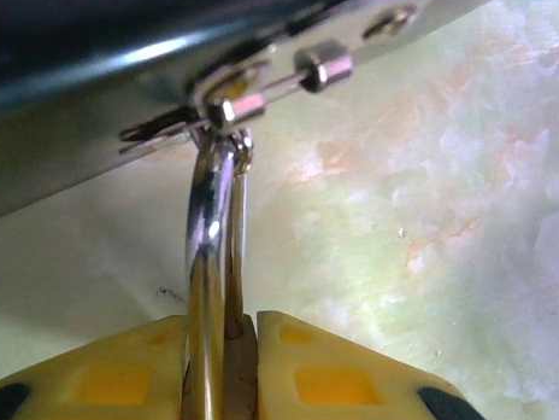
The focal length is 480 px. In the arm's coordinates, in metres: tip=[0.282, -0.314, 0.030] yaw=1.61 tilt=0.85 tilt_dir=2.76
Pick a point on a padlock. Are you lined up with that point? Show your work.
Padlock: pixel (212, 234)
Going straight down, the gripper lands at: (191, 304)
Gap right in the picture ≈ -0.018 m, after correcting for the viewing angle (in raw pixels, the point is right of the landing spot)
Gap up in the picture ≈ 0.011 m
Picture right, in the arm's axes = (cos(yaw), sin(yaw)) = (cos(1.61), sin(1.61)) = (-0.039, 0.999)
Picture up, in the arm's axes = (-sin(yaw), cos(yaw)) = (-0.999, -0.039)
Move = gap right * picture right + gap up * picture up = -0.018 * (-0.039, 0.999) + 0.011 * (-0.999, -0.039) = (-0.010, -0.018) m
Goal = tip + move = (0.282, -0.314) + (-0.010, -0.018) = (0.272, -0.332) m
Distance to move = sqrt((-0.010)^2 + (-0.018)^2) = 0.021 m
Lined up (within 0.02 m)? 0.021 >= 0.02, so no
